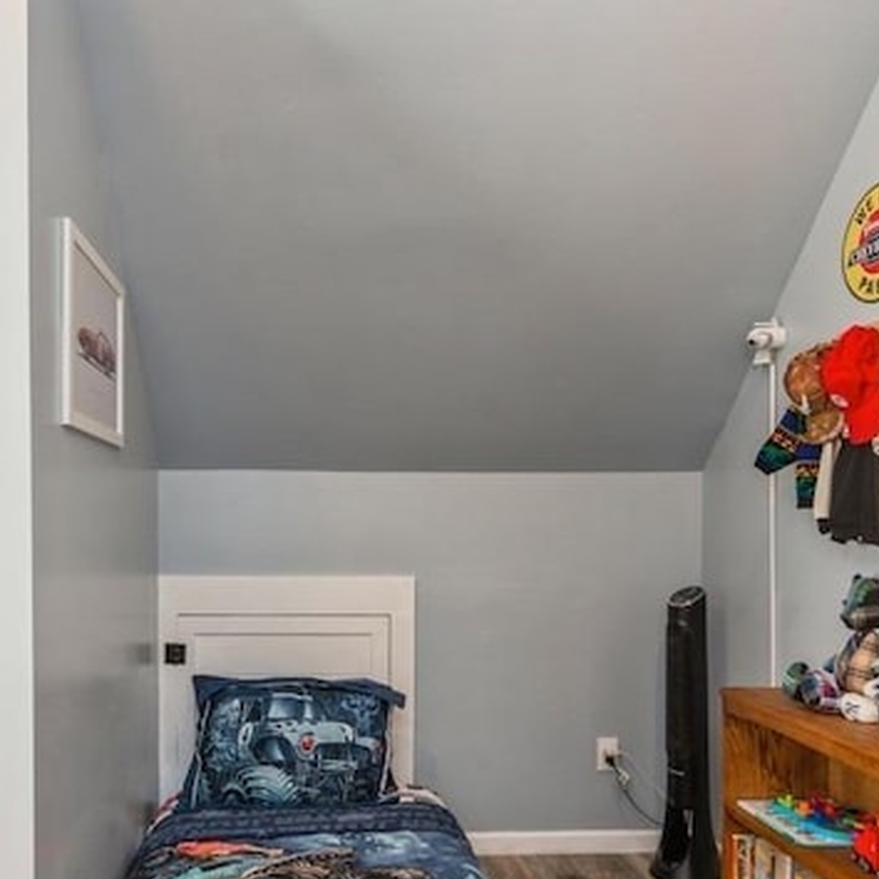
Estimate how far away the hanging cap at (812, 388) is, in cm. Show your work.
Edges: (803, 350), (822, 443)
True span ≈ 26.1 cm
Span in pixels = √((822 − 803)² + (443 − 350)²) = 95 px
Focal length ≈ 810 px
Depth = focal length × true span ÷ span in pixels = 810 × 26.1 ÷ 95 = 222.5 cm
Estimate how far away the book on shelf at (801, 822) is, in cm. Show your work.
Edges: (737, 800), (850, 846)
True span ≈ 31.5 cm
Span in pixels = √((850 − 737)² + (846 − 800)²) = 122 px
Depth = focal length × true span ÷ span in pixels = 810 × 31.5 ÷ 122 = 209.1 cm
